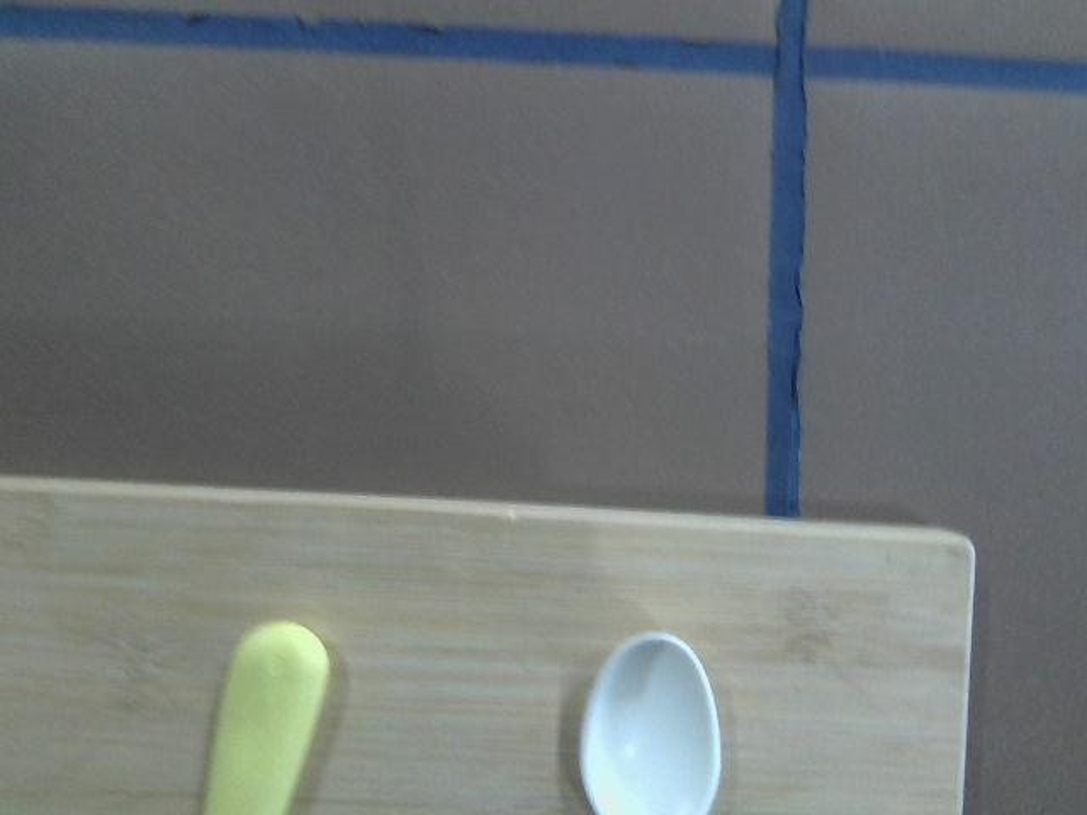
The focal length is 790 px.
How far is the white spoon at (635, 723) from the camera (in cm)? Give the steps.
True size ~ 3.4 cm
Edge pixels: (583, 723), (717, 723)
Apparent size = 717 - 583 = 134 px
Distance = focal length * true size / apparent size = 790 * 3.4 / 134 = 20.0 cm
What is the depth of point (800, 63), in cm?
22.3
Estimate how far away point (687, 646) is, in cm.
19.2
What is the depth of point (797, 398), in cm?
21.8
